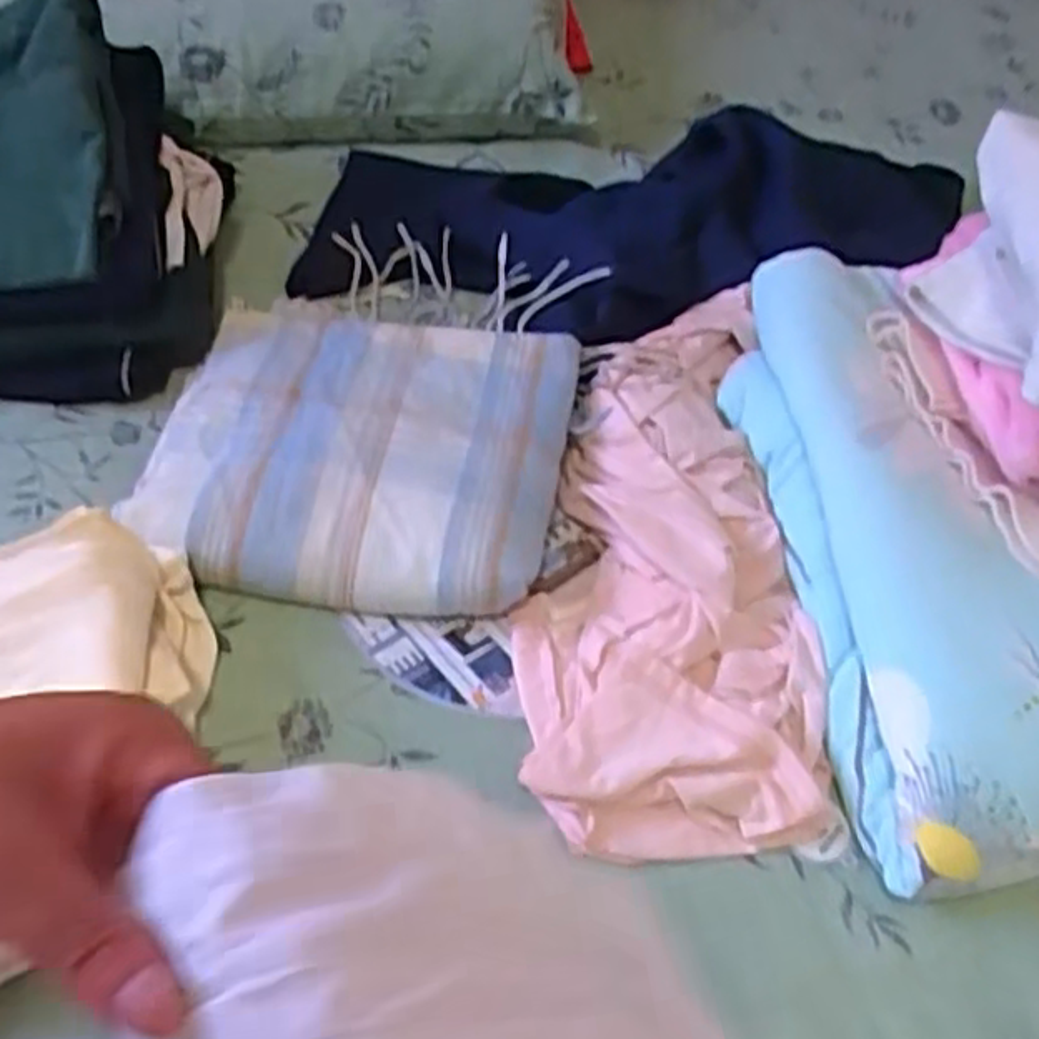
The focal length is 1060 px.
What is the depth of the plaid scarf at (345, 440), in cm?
75.1
